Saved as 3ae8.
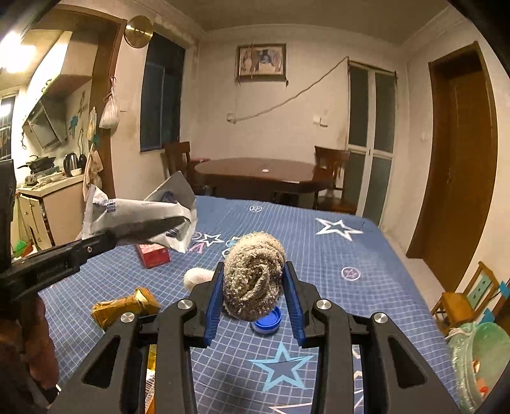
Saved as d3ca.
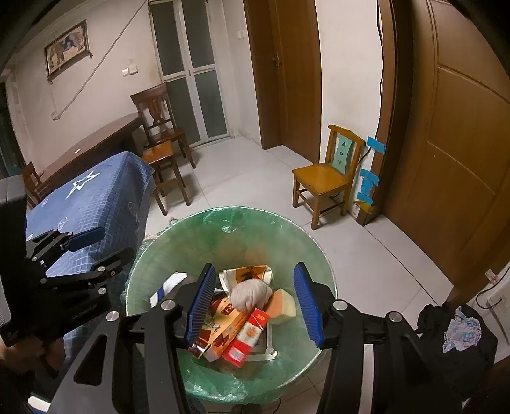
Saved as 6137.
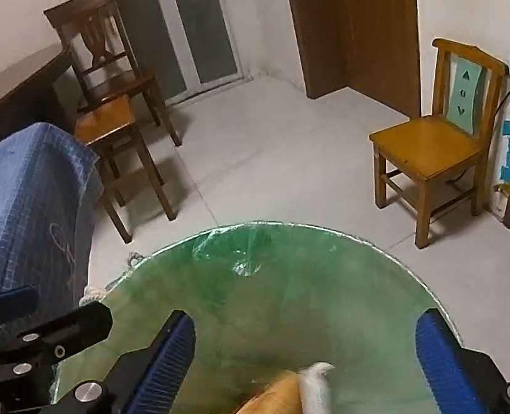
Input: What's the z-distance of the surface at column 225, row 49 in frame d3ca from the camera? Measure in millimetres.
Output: Around 1764 mm.
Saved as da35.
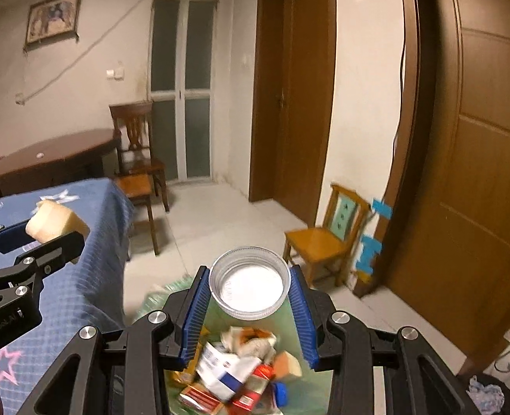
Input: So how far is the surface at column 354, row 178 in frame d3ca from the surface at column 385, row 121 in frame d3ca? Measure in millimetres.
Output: 442 mm or so.
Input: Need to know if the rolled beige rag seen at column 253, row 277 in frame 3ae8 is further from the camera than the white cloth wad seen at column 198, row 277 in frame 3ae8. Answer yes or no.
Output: No.
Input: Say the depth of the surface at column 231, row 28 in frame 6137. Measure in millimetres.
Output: Its depth is about 2455 mm.
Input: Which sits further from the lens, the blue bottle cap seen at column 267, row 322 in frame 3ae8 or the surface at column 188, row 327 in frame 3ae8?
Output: The blue bottle cap seen at column 267, row 322 in frame 3ae8.
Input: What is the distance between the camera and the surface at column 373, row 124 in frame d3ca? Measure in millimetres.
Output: Its depth is about 827 mm.
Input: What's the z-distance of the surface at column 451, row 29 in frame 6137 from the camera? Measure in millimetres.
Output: Its depth is about 1010 mm.
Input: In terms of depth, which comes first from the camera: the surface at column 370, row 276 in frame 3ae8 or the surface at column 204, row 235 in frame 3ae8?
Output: The surface at column 370, row 276 in frame 3ae8 is nearer the lens.
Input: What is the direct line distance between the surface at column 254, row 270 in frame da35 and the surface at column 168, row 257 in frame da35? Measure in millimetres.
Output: It comes to 1583 mm.
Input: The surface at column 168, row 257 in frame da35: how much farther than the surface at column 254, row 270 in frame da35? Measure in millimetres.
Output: Estimated 1430 mm.
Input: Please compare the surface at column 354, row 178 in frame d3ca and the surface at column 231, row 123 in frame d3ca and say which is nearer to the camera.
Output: It looks like the surface at column 354, row 178 in frame d3ca is nearer.
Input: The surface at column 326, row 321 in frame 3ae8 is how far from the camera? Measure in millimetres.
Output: The camera is 65 mm from the surface at column 326, row 321 in frame 3ae8.
